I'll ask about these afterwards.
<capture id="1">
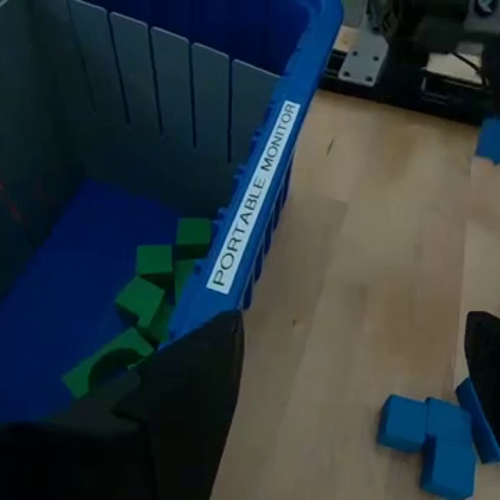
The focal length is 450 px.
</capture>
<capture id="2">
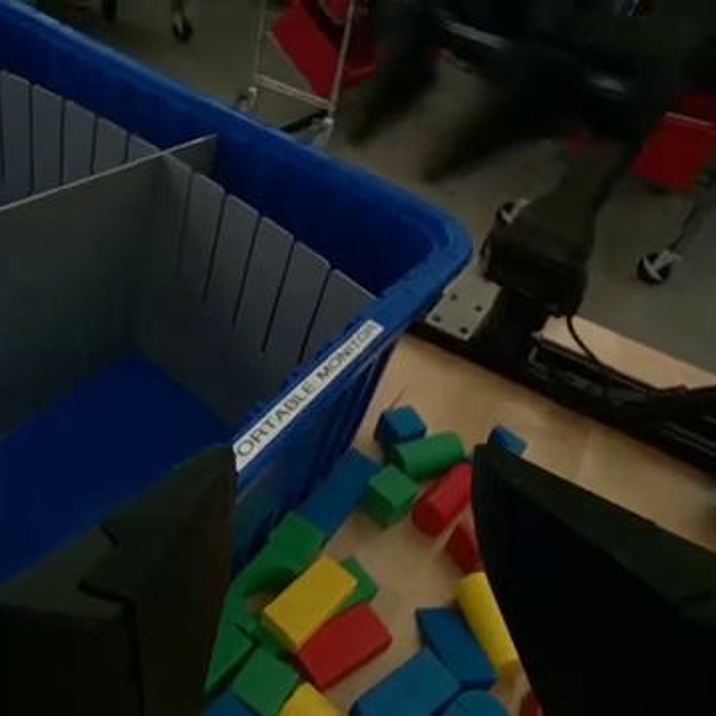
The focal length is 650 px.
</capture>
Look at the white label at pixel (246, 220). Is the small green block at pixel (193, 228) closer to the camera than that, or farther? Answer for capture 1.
farther
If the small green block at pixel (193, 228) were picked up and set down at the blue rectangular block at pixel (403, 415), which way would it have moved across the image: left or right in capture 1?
right
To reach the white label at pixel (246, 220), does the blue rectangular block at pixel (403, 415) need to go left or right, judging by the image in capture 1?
left
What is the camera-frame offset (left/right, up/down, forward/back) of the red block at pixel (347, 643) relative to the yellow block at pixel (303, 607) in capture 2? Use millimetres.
right 27 mm, down 23 mm and forward 2 mm
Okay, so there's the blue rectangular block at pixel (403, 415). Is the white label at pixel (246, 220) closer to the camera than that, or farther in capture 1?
closer
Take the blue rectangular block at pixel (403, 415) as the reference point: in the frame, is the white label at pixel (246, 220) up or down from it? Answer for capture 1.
up
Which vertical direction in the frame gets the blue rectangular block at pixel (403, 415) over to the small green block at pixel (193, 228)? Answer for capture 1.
up
